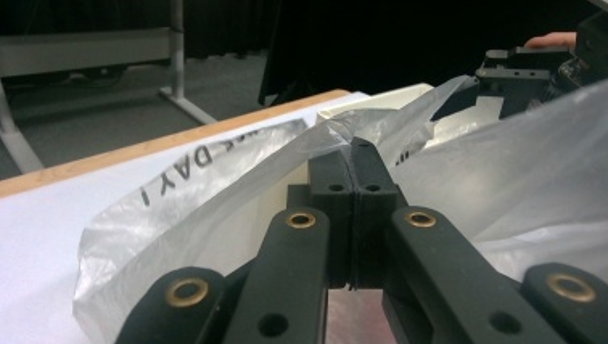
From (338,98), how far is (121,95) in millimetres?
1585

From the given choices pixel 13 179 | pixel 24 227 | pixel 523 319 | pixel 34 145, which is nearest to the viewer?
pixel 523 319

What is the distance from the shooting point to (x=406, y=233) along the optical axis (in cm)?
7.2

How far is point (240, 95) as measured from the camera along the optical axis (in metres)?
2.155

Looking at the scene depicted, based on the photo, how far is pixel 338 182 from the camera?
0.091 meters

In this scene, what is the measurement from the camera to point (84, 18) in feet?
5.779

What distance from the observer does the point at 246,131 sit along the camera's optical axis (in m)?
0.536

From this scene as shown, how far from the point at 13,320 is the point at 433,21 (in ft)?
3.713

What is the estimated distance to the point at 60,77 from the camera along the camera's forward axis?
1.837 metres

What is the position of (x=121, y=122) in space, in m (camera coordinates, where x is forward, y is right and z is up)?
(1.666, -0.857, 0.231)

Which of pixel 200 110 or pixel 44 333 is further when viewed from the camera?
pixel 200 110

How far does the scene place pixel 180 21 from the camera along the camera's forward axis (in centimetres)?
172.2

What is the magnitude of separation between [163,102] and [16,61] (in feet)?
2.118

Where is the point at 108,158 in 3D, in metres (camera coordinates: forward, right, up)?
(0.421, -0.232, 0.016)

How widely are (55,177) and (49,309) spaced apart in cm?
17.2

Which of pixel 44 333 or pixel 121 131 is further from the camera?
pixel 121 131

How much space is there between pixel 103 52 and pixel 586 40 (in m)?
1.765

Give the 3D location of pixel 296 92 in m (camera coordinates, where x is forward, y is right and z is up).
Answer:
(1.482, -0.029, 0.336)

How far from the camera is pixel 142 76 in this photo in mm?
2121

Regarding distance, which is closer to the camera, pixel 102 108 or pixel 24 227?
pixel 24 227

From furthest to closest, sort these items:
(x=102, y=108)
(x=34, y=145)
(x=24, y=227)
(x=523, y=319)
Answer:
(x=102, y=108) → (x=34, y=145) → (x=24, y=227) → (x=523, y=319)

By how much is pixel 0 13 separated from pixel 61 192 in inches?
65.54

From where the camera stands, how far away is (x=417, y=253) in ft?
0.217
